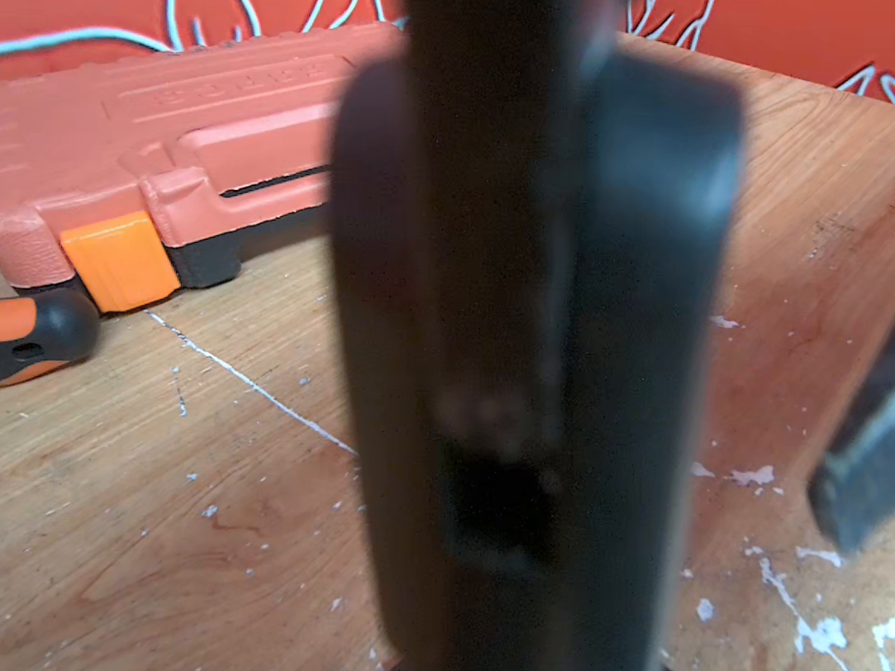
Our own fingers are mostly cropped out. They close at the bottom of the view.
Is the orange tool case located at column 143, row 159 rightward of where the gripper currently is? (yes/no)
no
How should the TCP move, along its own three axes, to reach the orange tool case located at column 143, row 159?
left by 18.5 cm; up by 4.3 cm; forward by 21.3 cm
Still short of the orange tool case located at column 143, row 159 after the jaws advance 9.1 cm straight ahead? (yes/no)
yes
